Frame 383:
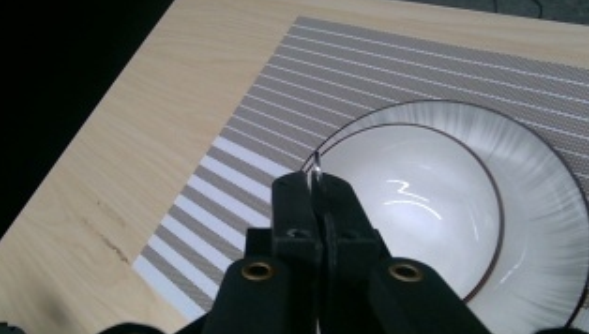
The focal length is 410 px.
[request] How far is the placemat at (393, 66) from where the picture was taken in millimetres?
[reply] It's 354 millimeters away.
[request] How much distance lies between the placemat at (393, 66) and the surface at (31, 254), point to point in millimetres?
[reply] 434 millimeters or so.
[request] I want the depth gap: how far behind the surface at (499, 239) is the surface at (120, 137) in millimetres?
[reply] It's 267 millimeters farther away.
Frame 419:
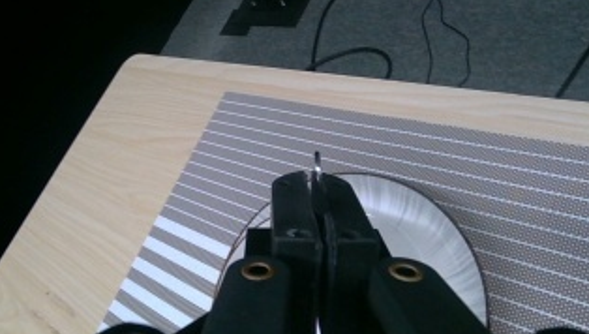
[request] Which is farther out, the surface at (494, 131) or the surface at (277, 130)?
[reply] I'd go with the surface at (277, 130).
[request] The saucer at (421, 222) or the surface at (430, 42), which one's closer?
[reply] The saucer at (421, 222) is closest.
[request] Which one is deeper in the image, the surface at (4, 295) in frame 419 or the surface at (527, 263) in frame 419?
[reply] The surface at (4, 295) in frame 419 is further.
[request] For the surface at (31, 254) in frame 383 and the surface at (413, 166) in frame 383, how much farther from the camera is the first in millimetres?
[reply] Close to 190 millimeters.
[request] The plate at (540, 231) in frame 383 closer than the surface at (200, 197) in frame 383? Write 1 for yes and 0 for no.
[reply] 1
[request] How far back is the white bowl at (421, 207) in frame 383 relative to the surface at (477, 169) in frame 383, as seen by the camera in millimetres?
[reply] It's 48 millimeters farther away.
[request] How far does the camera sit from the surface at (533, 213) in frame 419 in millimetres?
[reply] 275 millimeters.
